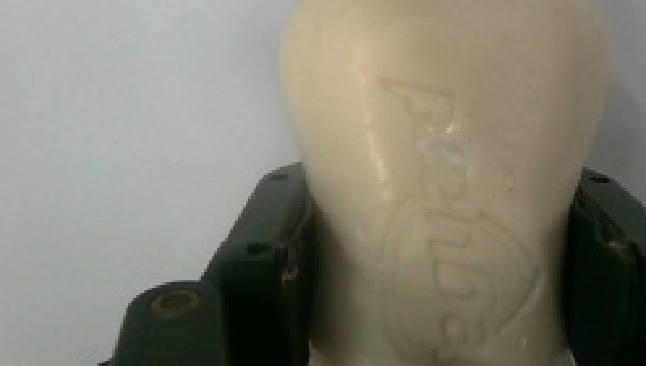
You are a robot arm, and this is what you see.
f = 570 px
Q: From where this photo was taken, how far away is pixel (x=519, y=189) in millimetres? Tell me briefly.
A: Close to 67 mm.
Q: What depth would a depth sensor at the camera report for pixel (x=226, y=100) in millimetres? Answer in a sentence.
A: Pixel (x=226, y=100) sits about 151 mm away.
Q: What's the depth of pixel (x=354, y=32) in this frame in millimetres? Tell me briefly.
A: Estimated at 68 mm.
